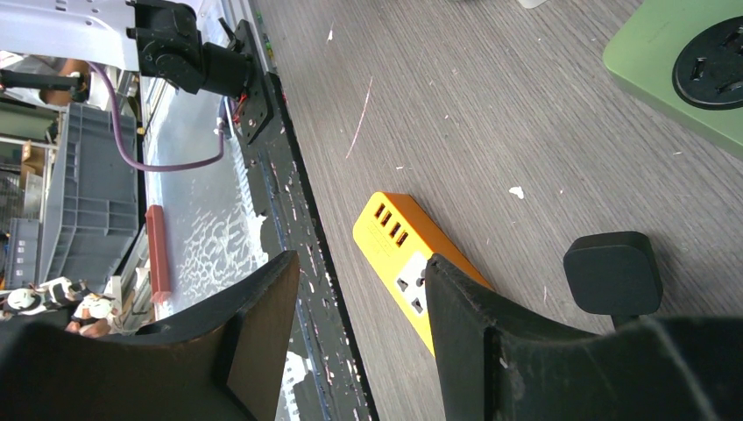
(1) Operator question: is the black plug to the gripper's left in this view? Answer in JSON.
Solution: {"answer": false}
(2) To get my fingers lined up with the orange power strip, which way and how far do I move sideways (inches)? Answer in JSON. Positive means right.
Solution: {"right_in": 0.8}
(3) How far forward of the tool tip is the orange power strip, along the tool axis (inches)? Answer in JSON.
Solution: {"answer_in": 3.3}
